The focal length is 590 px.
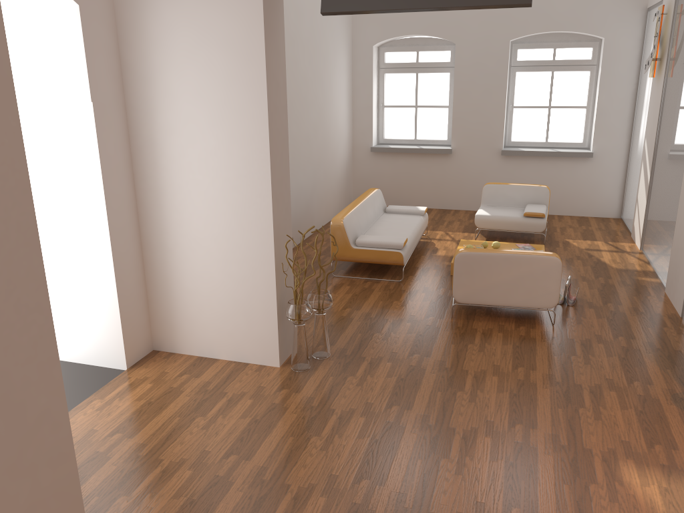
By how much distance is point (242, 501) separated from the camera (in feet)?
10.2

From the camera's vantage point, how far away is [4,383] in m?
2.07

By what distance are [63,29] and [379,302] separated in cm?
352

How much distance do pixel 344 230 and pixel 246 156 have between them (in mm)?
2409

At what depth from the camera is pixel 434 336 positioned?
199 inches

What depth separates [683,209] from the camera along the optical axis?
18.3 feet

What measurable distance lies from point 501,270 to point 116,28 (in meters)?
3.58

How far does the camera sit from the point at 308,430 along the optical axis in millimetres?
3740

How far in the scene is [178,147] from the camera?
428 cm

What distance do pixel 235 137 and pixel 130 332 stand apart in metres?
1.73

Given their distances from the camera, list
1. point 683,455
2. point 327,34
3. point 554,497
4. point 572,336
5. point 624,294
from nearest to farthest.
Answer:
point 554,497
point 683,455
point 572,336
point 624,294
point 327,34

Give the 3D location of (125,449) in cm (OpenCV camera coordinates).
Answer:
(-131, 116, 357)

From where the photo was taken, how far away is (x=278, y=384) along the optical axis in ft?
14.1

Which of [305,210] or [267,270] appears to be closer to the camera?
[267,270]

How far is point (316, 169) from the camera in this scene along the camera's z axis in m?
8.38

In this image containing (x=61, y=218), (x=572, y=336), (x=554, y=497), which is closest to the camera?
(x=554, y=497)

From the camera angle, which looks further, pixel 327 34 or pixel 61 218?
pixel 327 34

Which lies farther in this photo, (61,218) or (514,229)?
(514,229)

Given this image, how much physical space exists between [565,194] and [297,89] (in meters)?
4.56

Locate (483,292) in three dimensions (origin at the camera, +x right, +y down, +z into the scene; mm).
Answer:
(1259, 323, 5256)

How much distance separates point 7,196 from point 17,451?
92cm

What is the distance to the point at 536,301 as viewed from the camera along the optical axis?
5.18 meters

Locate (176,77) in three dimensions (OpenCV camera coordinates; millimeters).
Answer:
(-1151, -1244, 4122)
